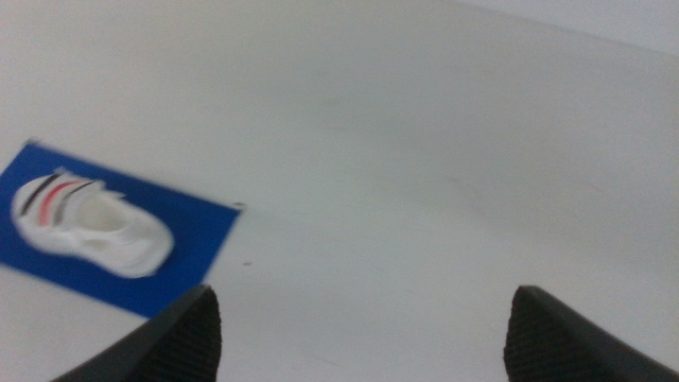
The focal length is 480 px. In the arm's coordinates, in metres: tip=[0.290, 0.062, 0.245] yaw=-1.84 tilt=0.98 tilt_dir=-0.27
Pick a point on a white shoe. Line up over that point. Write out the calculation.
White shoe: at (74, 219)
Spot straight below the gripper: below the picture
Gap right in the picture ≈ -0.189 m
Gap up in the picture ≈ 0.135 m
Picture right, in the arm's axes = (cos(yaw), sin(yaw)) = (cos(-1.84), sin(-1.84)) = (-0.266, -0.964)
Picture up, in the arm's axes = (-sin(yaw), cos(yaw)) = (0.964, -0.266)
Move = gap right * picture right + gap up * picture up = -0.189 * (-0.266, -0.964) + 0.135 * (0.964, -0.266) = (0.180, 0.146) m
New position = tip + move = (0.290, 0.062) + (0.180, 0.146) = (0.470, 0.208) m
Distance to move = sqrt(0.180^2 + 0.146^2) = 0.232 m
Lined up before the move (within 0.02 m)? 0.232 >= 0.02, so no
